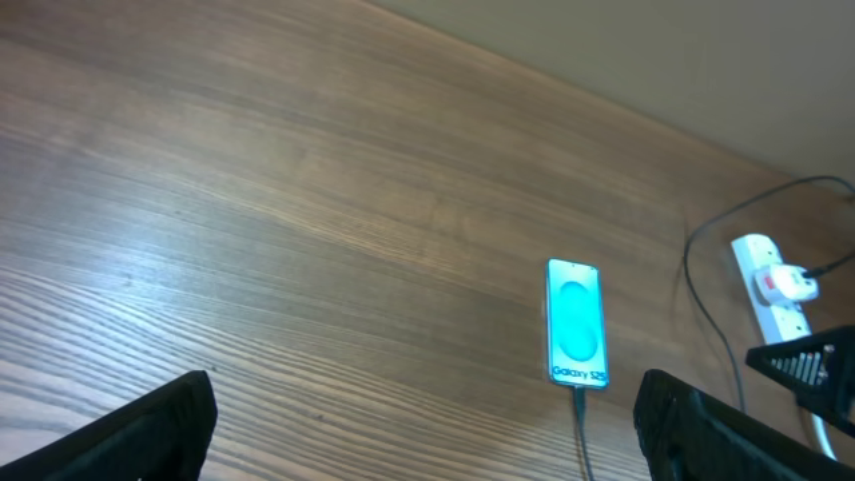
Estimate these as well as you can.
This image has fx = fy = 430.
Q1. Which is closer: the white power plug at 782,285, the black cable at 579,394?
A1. The black cable.

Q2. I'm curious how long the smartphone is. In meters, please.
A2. 0.143 metres.

